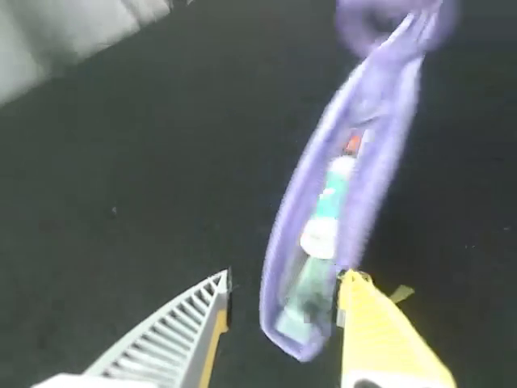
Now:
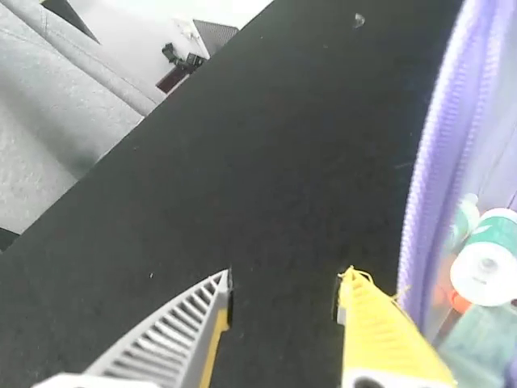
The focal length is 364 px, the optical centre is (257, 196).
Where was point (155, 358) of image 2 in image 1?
on the gripper
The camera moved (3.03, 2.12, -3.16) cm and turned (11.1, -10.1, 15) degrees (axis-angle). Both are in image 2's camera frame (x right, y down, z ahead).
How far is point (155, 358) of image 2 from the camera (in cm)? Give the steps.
Same point in image 1: it moves with the camera, so can't triangulate
Estimated depth ≈ 8.4 cm
